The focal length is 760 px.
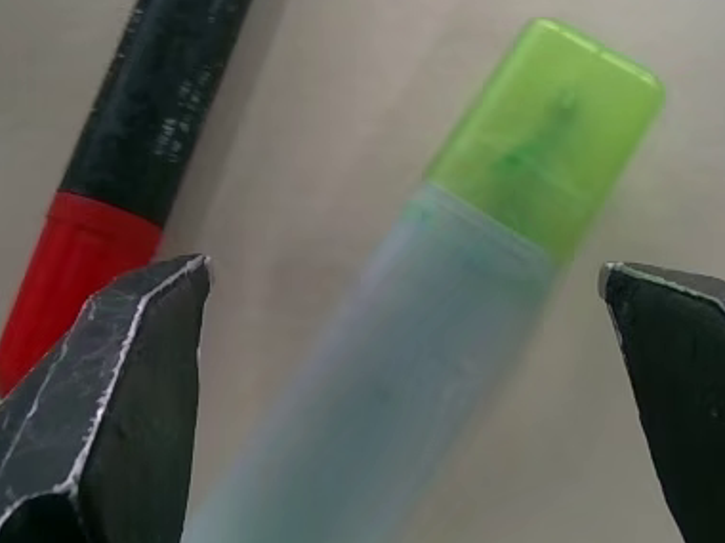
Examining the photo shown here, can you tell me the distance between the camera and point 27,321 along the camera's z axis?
4.59 inches

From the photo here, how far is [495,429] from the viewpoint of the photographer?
11.7 cm

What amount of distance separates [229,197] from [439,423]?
0.050 m

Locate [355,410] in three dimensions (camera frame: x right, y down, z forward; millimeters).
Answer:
(-1, 21, 117)

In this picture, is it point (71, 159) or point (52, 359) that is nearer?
point (52, 359)

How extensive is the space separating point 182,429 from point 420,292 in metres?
0.045

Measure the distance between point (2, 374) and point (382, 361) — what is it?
58 mm

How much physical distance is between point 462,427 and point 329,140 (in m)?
0.052

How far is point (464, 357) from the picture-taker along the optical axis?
0.117 metres

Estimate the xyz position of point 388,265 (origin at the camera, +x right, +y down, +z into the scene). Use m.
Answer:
(0.004, -0.001, 0.119)

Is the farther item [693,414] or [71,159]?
[71,159]

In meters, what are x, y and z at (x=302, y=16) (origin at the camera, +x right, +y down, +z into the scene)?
(-0.011, -0.046, 0.132)

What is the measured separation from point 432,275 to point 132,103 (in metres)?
0.056

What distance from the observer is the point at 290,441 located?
0.385 feet

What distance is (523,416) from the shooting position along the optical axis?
116 mm

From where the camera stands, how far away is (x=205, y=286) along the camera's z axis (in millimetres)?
105

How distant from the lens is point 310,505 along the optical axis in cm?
11.6

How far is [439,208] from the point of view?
0.387ft

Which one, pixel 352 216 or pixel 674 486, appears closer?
pixel 674 486

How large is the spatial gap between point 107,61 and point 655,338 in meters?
0.100

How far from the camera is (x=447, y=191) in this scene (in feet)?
0.388
